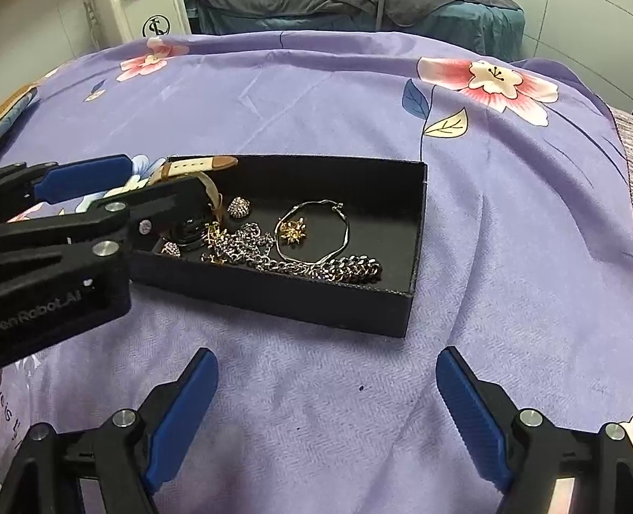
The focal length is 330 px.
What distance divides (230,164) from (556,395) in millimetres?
228

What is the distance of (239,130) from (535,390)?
0.327 metres

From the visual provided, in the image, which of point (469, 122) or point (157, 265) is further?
point (469, 122)

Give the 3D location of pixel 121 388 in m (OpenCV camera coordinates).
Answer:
(-0.119, 0.079, 0.163)

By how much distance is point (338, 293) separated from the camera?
14.3cm

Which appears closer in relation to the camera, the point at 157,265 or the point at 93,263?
the point at 93,263

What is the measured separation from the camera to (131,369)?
17.0cm

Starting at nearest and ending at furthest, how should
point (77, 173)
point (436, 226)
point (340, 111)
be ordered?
point (77, 173) < point (436, 226) < point (340, 111)

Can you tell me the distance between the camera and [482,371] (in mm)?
136

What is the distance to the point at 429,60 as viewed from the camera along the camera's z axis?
30.9 cm

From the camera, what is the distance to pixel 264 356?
0.549ft

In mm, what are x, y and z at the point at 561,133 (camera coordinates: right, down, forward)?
(242, -125, 243)

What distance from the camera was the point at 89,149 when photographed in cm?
35.2

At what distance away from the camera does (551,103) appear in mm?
263

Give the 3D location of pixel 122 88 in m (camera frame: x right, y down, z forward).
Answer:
(-0.347, -0.301, 0.459)

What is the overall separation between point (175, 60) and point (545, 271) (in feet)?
2.094

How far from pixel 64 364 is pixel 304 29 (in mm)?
1074

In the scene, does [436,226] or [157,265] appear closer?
[157,265]

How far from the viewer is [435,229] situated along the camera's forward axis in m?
0.197

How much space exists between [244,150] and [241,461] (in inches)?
9.97

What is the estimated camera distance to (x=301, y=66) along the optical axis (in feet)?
1.268

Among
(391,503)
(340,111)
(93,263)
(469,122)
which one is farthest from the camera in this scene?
(340,111)

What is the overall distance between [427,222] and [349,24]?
81.1 centimetres
